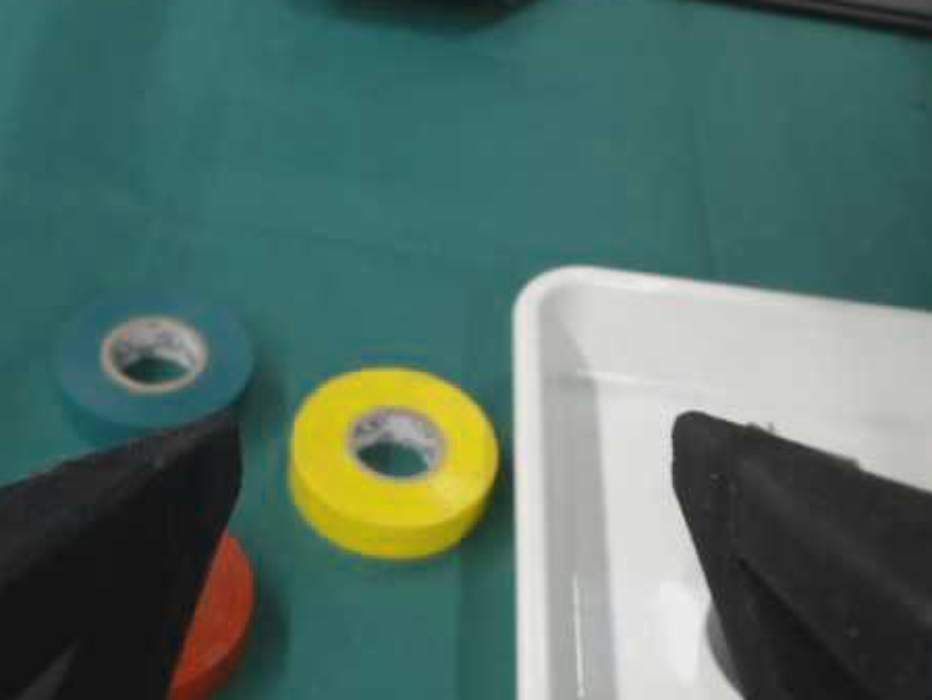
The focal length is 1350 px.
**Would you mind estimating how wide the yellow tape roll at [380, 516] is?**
7.1 cm

